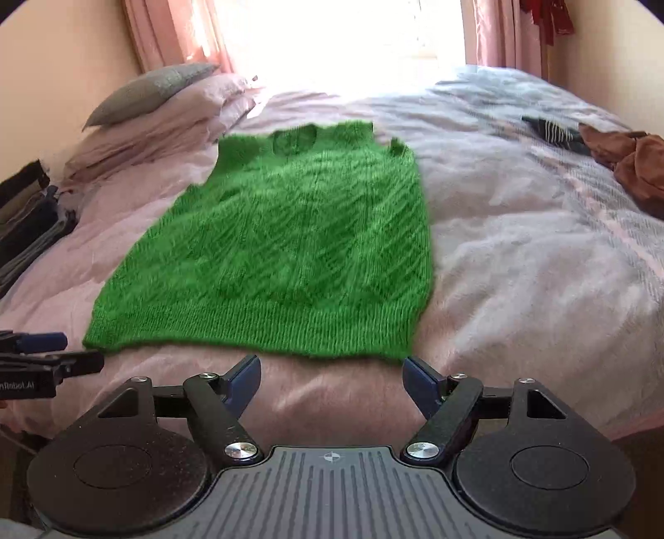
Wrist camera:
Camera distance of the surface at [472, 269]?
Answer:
The depth is 271 millimeters.
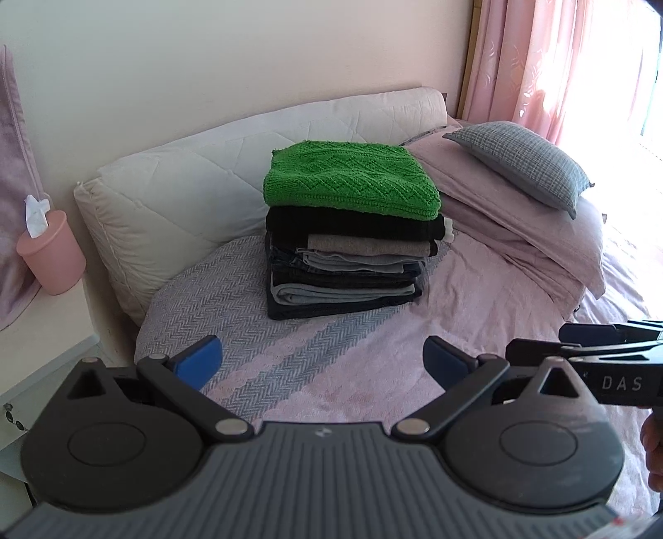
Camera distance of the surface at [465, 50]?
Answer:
The depth is 1486 millimeters.
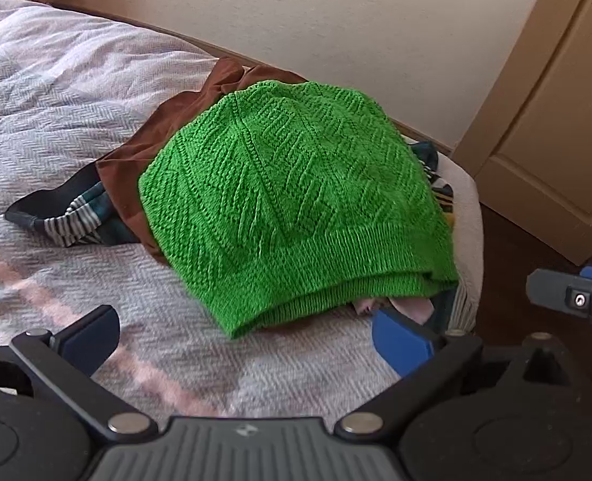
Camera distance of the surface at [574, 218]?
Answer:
The depth is 1357 millimeters.
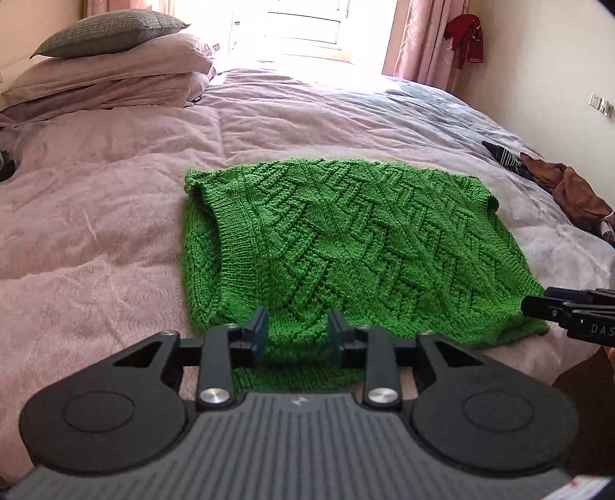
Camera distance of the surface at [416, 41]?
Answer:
The depth is 1569 millimeters.
